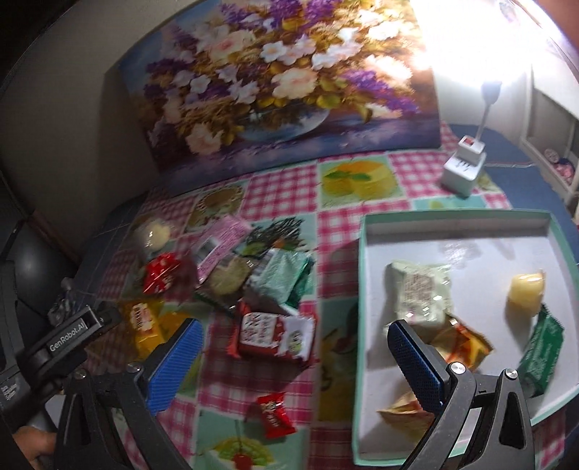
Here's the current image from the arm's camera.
What distance separates the tray seen at (452, 219) from the camera? Roughly is fine.
That's 198 mm.
How far away does the checked fruit-print tablecloth seen at (290, 188) sit from the point where this was shot? Roughly is fine.
Roughly 336 mm.
How far does pixel (461, 233) lie from the point of view of this shot? Roughly is fine.
The camera is 201 mm from pixel (461, 233).
If you measured straight from the tray seen at (452, 219) to the flower painting seen at (282, 80) with a ruler, what would you get? Roughly is fine.
approx 325 mm
Say which is nearer to the lens: pixel (364, 413) or the flower painting seen at (282, 80).
That would be pixel (364, 413).
